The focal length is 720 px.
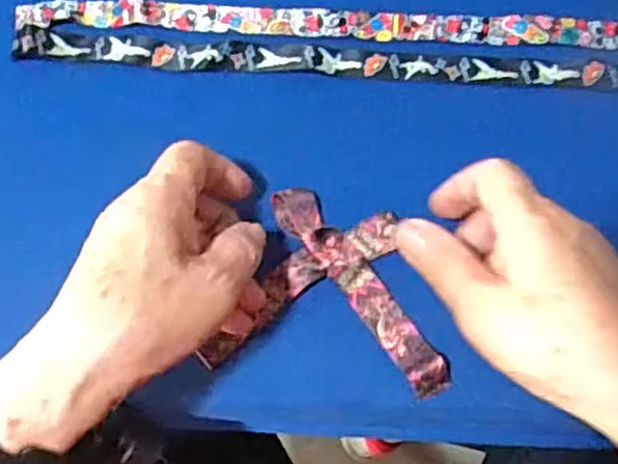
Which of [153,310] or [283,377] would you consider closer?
[153,310]

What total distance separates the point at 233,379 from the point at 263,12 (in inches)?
8.90

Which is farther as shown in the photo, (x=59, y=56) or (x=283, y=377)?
(x=59, y=56)

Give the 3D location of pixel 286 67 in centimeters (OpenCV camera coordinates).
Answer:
(-1.3, -9.9, 43.6)

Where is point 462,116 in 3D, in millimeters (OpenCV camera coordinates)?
(92, -69, 431)

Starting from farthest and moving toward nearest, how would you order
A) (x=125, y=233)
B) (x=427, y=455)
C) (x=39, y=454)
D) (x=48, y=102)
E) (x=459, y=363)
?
(x=427, y=455) > (x=48, y=102) > (x=459, y=363) > (x=125, y=233) > (x=39, y=454)

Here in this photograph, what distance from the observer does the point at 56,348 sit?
0.290 m

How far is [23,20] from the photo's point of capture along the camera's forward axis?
1.468ft

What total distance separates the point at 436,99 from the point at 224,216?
0.148 meters

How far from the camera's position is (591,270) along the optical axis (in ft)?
0.985

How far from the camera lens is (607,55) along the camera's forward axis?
0.435 metres

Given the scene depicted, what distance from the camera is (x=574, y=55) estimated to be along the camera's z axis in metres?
0.434

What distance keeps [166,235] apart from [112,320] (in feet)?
0.143

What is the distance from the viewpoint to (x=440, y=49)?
1.444 feet

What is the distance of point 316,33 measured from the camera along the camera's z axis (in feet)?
1.456

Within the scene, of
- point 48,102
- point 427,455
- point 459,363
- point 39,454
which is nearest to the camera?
point 39,454

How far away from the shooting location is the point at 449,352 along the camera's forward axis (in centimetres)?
38.0

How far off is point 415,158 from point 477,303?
5.48 inches

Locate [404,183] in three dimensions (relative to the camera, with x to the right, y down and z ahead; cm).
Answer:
(5.7, -2.9, 42.7)

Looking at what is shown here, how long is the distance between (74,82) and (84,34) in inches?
1.25

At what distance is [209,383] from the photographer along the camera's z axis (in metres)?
0.378

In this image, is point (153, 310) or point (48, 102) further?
point (48, 102)

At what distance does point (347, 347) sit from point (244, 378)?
5.7 centimetres
